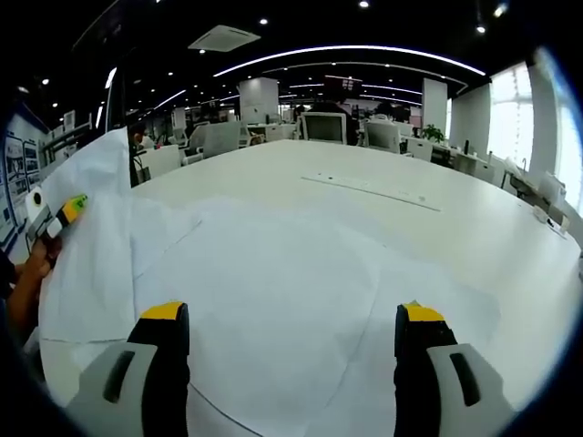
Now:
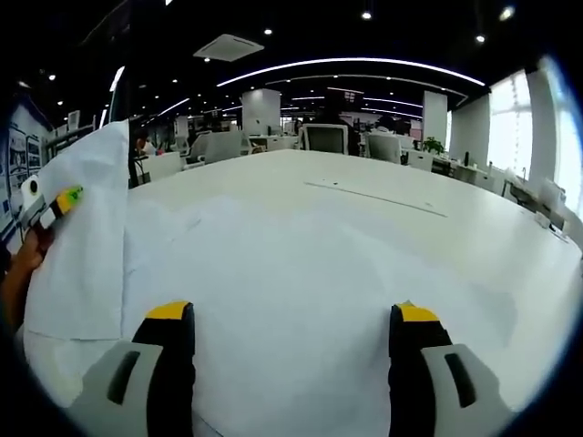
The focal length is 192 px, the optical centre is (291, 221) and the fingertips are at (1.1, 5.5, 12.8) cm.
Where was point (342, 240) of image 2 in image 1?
[337, 239]
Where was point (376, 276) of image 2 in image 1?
[369, 276]
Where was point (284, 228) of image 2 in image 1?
[282, 226]
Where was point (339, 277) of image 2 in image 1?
[334, 277]
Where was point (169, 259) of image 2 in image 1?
[175, 261]
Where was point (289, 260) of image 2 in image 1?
[286, 259]
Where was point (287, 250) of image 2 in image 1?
[284, 249]
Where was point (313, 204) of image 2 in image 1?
[310, 201]
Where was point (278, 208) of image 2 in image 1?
[276, 205]
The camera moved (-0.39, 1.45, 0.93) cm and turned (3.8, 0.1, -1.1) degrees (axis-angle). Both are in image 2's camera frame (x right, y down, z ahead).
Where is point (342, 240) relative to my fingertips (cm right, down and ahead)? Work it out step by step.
Match in image 1: (337, 239)
Lens distortion: small
Without the rotation = (337, 239) rotated by (-3.8, -0.1, 1.1) degrees = (337, 253)
Shift in y = 253 - 240 = 13 px
Pixels from centre = 253 - 221 = 32 px
Depth = (focal length * move down - pixels from centre * move ahead) / shift = (192 * 1.45 - 32 * 0.93) / 13 = (278.4 - 29.76) / 13 = 248.64 / 13 = 19.1 cm
Right of the camera ~ 5.2 cm
Down from the camera ~ 2.0 cm
From the fingertips = (right, down, depth) - fingertips = (5.2, 2.0, 19.1) - (1.1, 5.5, 12.8) = (4.1, -3.5, 6.3) cm
Between the fingers? no
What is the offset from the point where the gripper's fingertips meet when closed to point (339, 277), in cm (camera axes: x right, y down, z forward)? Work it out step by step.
Match in image 1: (334, 277)
Lens distortion: small
Without the rotation = (334, 277) rotated by (-3.8, -0.1, 1.1) degrees = (333, 292)
Shift in y = 292 - 277 = 15 px
Pixels from centre = 292 - 221 = 71 px
Depth = (focal length * move down - pixels from centre * move ahead) / shift = (192 * 1.45 - 71 * 0.93) / 15 = (278.4 - 66.03) / 15 = 212.37 / 15 = 14.2 cm
Right of the camera ~ 3.7 cm
Down from the camera ~ 4.4 cm
From the fingertips = (right, down, depth) - fingertips = (3.7, 4.4, 14.2) - (1.1, 5.5, 12.8) = (2.6, -1.1, 1.4) cm
Between the fingers? maybe
